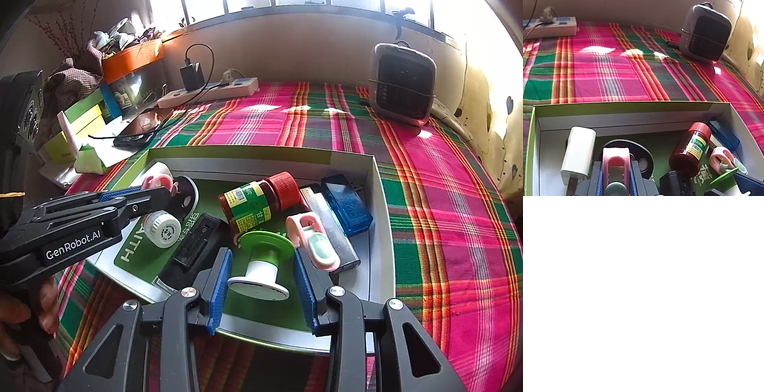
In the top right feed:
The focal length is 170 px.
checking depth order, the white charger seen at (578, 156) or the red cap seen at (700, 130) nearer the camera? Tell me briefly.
Closer: the white charger
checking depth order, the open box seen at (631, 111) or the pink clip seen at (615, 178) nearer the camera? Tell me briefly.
Closer: the pink clip
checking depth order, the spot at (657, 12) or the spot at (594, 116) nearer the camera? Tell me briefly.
Closer: the spot at (594, 116)
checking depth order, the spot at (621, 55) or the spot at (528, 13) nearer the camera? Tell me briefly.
Closer: the spot at (621, 55)
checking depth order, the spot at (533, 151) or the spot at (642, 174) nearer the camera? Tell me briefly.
Closer: the spot at (533, 151)
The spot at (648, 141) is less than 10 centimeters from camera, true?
No.
